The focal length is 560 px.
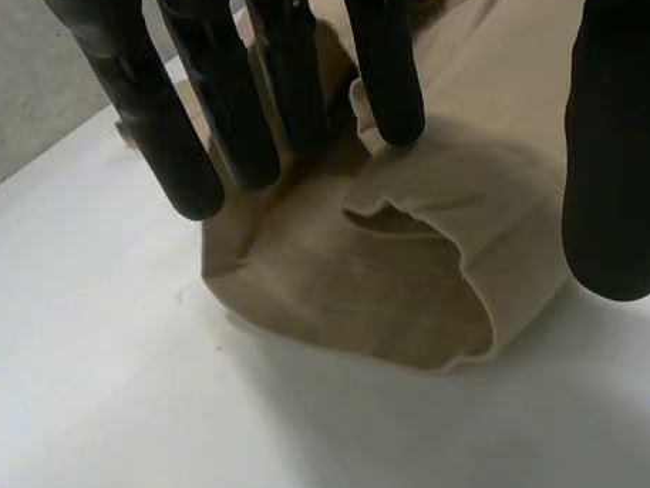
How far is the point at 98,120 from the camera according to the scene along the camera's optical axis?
0.646 m

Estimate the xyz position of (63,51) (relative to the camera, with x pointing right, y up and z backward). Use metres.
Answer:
(-0.291, 0.214, -0.652)

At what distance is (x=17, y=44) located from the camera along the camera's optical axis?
0.632 m

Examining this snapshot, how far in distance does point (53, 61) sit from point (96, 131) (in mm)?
115

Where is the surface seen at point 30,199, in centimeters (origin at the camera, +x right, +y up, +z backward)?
(-26.1, 3.9, -52.0)

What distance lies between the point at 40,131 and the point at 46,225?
0.948 feet

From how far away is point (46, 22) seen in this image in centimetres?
63.6

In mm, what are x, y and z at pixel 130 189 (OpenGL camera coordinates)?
(-134, 37, -400)

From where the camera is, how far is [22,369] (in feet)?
0.917

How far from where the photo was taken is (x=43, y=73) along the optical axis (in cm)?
64.9

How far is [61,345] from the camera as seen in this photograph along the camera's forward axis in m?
0.282

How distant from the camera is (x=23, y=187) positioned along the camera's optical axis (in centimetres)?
58.1

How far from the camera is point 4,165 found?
0.659 metres

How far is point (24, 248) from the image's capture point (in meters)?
0.410
